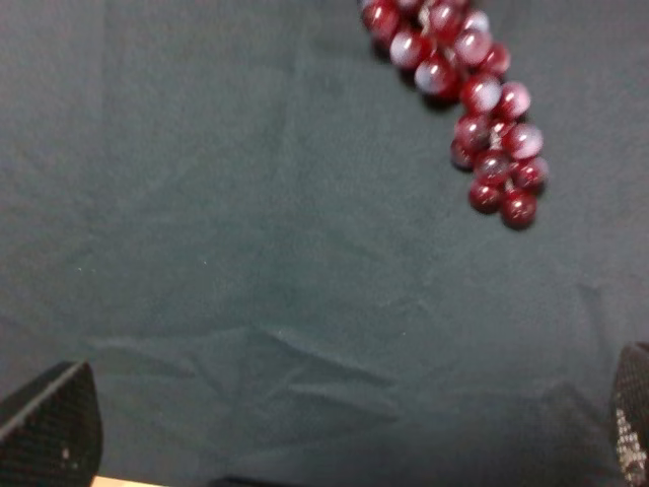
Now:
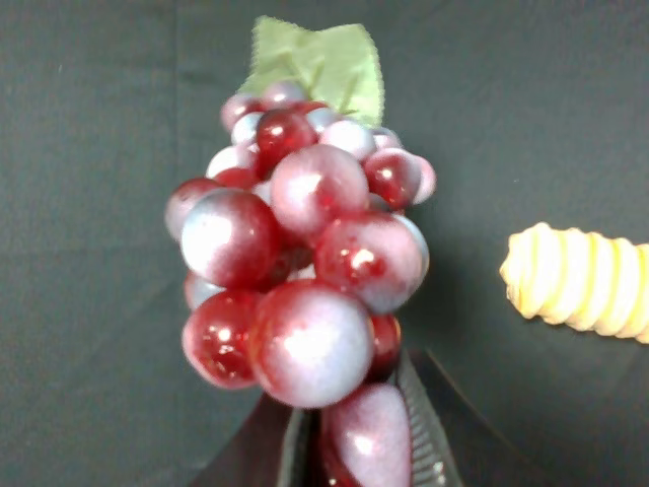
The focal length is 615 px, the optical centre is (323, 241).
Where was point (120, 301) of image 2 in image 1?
[216, 124]
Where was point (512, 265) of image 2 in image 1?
out of view
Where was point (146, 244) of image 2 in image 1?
[257, 63]
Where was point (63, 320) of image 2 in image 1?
[147, 132]
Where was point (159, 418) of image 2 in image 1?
[238, 268]
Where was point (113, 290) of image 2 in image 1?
[210, 110]
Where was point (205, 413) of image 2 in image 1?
[291, 273]
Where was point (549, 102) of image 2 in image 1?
out of view
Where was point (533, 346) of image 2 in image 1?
out of view
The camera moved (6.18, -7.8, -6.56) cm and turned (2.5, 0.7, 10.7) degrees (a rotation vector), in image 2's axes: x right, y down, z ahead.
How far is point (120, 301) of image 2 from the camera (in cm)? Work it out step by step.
Same point in image 1: (216, 124)
Lens distortion: small
Without the rotation = (216, 124) rotated by (-2.5, -0.7, -10.7) degrees = (192, 174)
Parallax in y = 174 - 301 = -127 px
Pixels from centre = 174 - 241 = -67 px
Depth = (focal length * move down - pixels from centre * move ahead) / parallax = (615 * (-7.8) - (-67) * (-6.56)) / (-127) = (-4797 - 439.52) / (-127) = -5236.52 / (-127) = 41.2 cm
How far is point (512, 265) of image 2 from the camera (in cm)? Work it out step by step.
Same point in image 1: out of view, so can't triangulate
Depth by eye ≈ 40.6 cm
